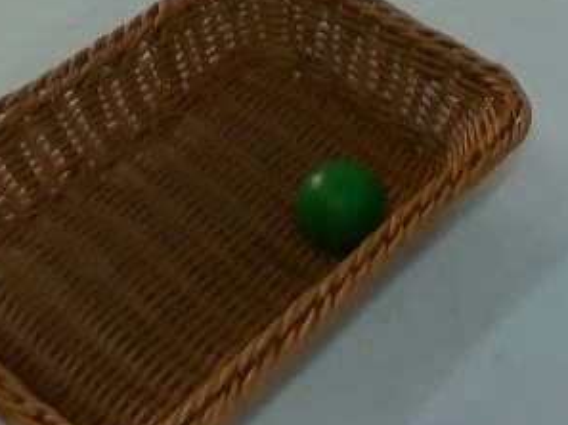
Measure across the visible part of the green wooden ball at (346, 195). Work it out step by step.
Physical size ≈ 4.3 cm
Opposite edges: (306, 236), (370, 172)
Size in the image = sqrt((370 - 306)^2 + (236 - 172)^2) = 91 px
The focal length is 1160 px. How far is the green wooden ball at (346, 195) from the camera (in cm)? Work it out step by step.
Distance = focal length * physical size / size in the image = 1160 * 4.3 / 91 = 54.8 cm
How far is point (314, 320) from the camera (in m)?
0.49
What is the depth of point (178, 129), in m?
0.62
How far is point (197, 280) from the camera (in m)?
0.56
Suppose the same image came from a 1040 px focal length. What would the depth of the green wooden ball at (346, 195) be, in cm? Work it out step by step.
Distance = focal length * physical size / size in the image = 1040 * 4.3 / 91 = 49.1 cm
